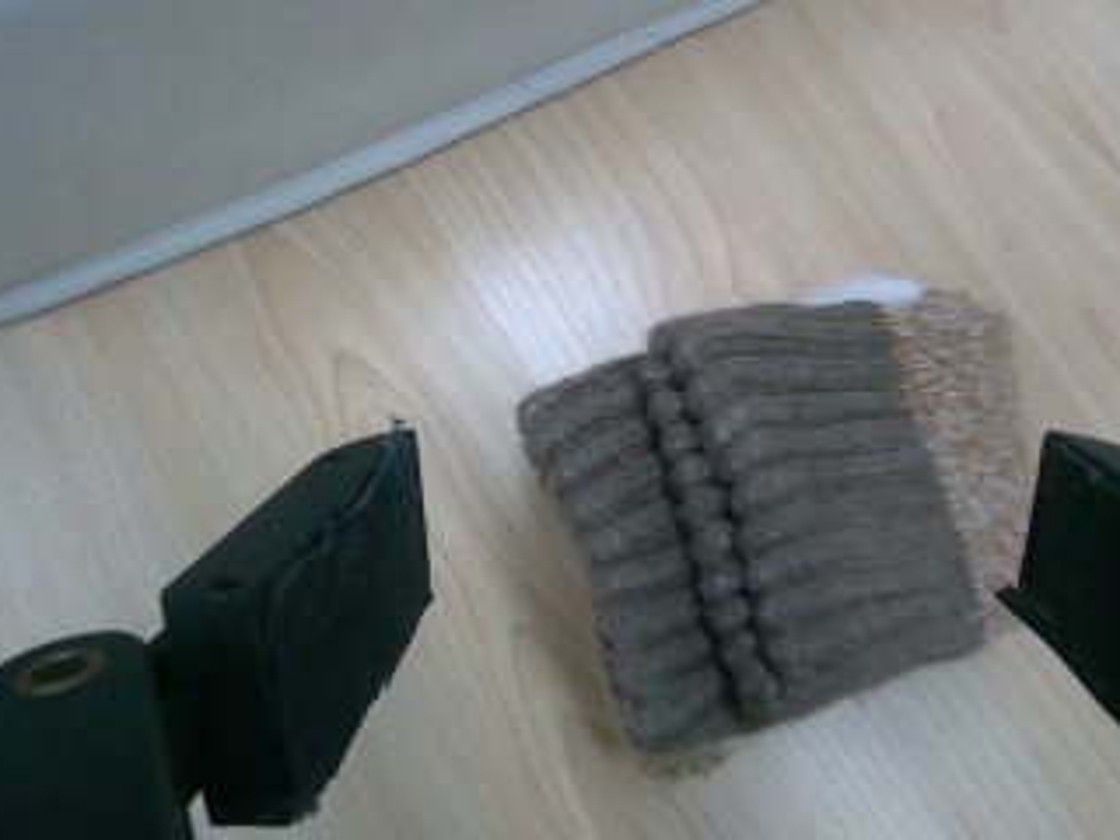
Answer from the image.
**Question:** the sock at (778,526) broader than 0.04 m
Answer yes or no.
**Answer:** Yes

